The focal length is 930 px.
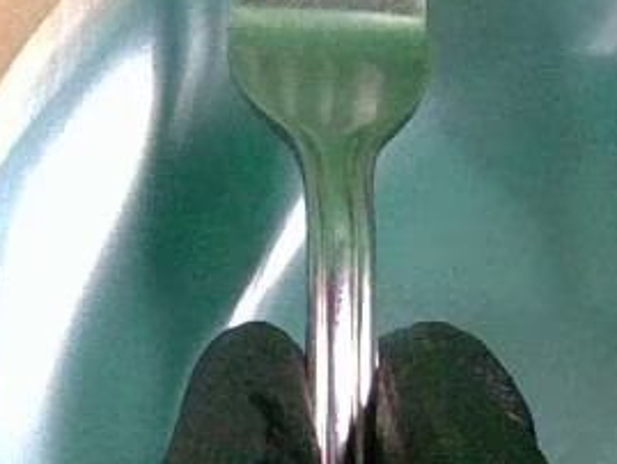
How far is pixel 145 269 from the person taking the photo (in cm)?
14.5

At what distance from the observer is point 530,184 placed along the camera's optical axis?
158 millimetres

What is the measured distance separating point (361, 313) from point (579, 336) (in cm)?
6.7

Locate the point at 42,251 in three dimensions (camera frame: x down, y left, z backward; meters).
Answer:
(0.003, 0.040, -0.137)

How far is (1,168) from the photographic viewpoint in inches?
5.37

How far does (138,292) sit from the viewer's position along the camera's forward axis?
143 mm

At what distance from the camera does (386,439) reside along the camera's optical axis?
7.9 cm

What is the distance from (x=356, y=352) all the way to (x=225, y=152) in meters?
0.068

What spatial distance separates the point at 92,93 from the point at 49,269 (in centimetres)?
2.8

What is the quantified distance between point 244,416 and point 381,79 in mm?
55

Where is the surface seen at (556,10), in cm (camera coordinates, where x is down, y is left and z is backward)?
(-3.7, -4.1, -16.1)

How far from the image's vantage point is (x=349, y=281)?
97 millimetres

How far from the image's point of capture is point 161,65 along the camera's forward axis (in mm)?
147

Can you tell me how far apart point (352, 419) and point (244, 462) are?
0.063 feet

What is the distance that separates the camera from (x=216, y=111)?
5.92 inches

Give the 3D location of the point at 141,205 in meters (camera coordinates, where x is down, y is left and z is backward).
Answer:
(-0.004, 0.026, -0.145)

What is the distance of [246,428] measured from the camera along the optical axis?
73mm

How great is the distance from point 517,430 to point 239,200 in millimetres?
85
